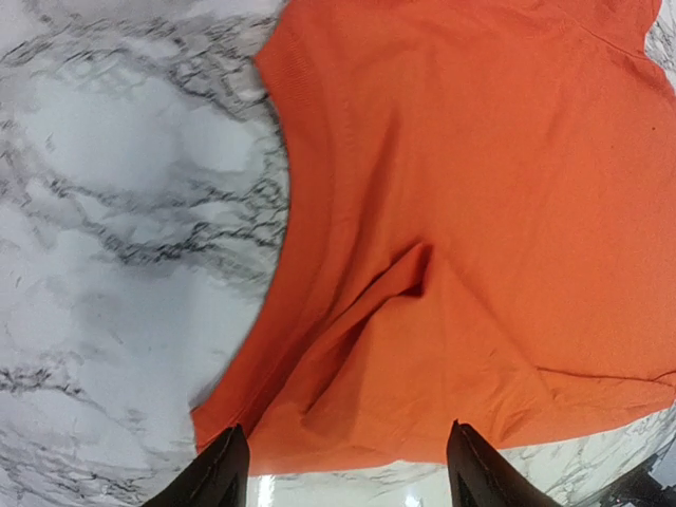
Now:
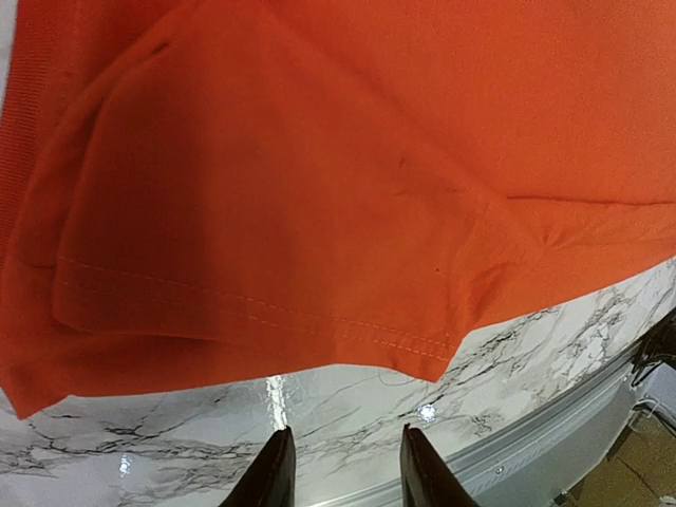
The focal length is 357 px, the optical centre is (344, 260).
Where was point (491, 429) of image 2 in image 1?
out of view
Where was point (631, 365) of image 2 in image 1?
[599, 504]
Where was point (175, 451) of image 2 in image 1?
out of view
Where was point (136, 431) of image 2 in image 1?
out of view
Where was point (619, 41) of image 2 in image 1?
[620, 312]
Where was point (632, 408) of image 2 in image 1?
out of view
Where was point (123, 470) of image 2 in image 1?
out of view
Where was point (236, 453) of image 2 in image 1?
out of view
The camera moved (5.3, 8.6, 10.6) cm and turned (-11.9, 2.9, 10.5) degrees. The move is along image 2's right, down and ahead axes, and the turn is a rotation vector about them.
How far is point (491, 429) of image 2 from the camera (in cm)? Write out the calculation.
Same point in image 1: out of view, so can't triangulate
Depth by eye ≈ 24.4 cm
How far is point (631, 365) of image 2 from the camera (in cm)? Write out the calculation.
Same point in image 1: (599, 504)
Lens distortion: too large to triangulate
Depth by eye ≈ 38.4 cm
